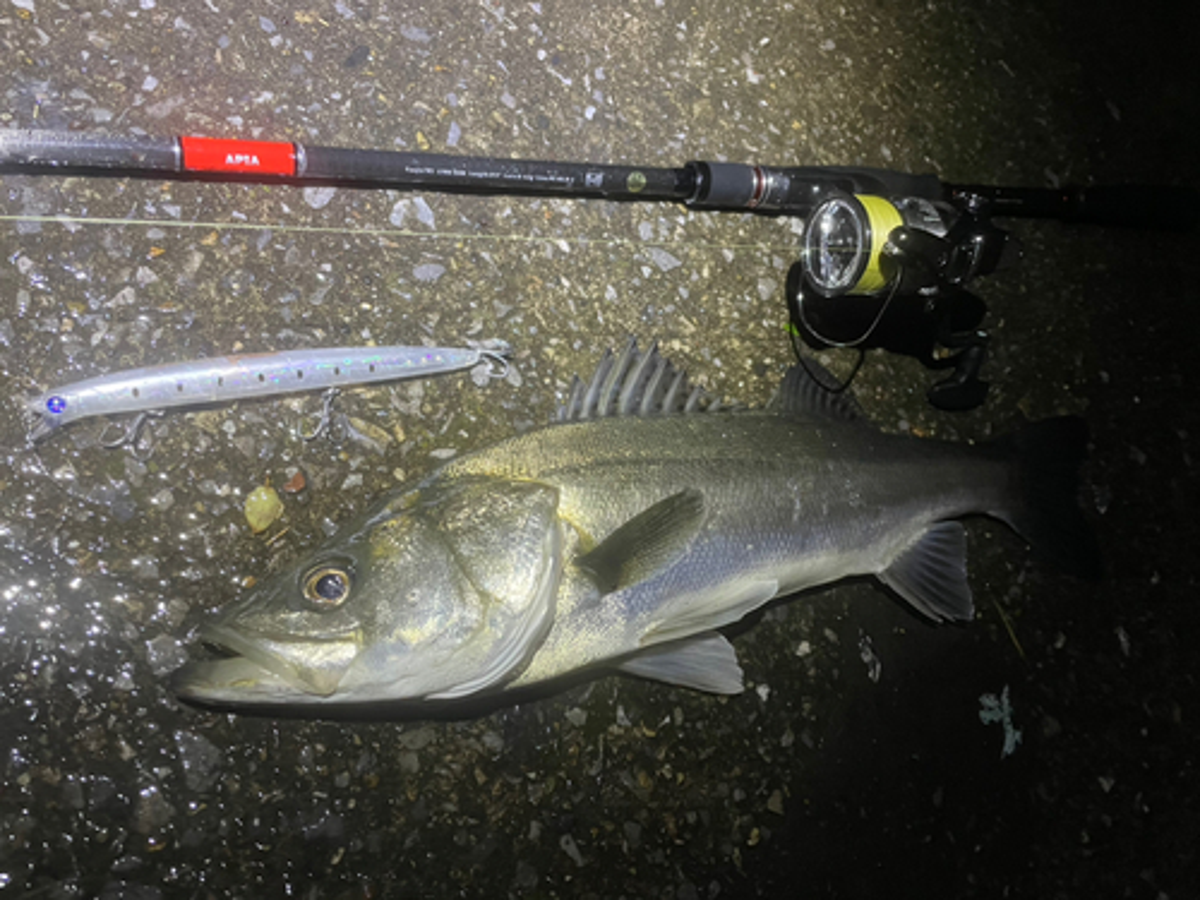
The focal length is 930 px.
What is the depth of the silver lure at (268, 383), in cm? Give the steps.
Opposite edges: (36, 416), (500, 340)
True size ≈ 19.5 cm
Apparent size = √((500 - 36)² + (416 - 340)²) = 470 px
Distance = focal length · true size / apparent size = 930 · 19.5 / 470 = 38.6 cm
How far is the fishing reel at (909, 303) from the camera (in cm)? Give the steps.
Opposite edges: (788, 269), (996, 269)
True size ≈ 9.9 cm
Apparent size = 996 - 788 = 208 px
Distance = focal length · true size / apparent size = 930 · 9.9 / 208 = 44.3 cm
